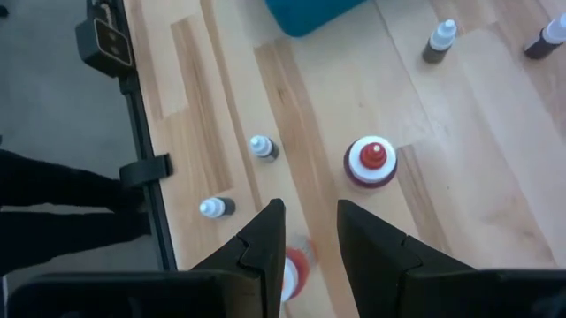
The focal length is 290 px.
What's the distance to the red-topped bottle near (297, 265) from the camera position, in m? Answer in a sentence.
From where the picture was taken, the red-topped bottle near (297, 265) is about 0.185 m away.

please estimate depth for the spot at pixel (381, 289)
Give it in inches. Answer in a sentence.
From where the picture was taken, the spot at pixel (381, 289) is about 2.7 in away.

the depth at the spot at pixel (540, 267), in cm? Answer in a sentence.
Seen from the camera, the spot at pixel (540, 267) lies at a depth of 22.1 cm.

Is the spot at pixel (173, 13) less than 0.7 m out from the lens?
Yes

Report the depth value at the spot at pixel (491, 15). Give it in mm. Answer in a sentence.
The spot at pixel (491, 15) sits 258 mm from the camera.

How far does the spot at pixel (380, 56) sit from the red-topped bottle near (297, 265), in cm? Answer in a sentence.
Going straight from the red-topped bottle near (297, 265) to the spot at pixel (380, 56) covers 20.8 cm.

